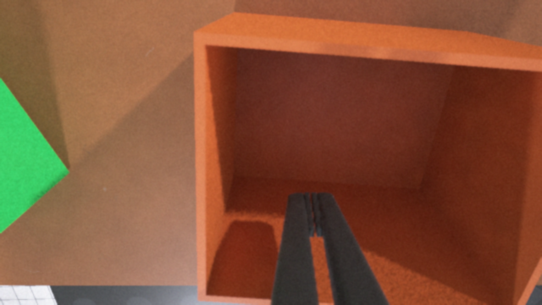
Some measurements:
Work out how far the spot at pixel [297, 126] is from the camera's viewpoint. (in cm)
~17.4 cm
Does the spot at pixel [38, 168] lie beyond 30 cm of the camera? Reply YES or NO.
NO
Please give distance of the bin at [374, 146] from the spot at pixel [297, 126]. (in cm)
~4.1 cm
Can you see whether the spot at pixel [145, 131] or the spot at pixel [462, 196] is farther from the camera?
the spot at pixel [145, 131]
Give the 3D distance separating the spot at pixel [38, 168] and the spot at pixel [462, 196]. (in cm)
~19.5 cm
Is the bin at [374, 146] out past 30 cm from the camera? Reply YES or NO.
NO
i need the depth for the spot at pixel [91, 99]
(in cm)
~17.2 cm
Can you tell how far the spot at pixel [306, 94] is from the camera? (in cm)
~16.7 cm
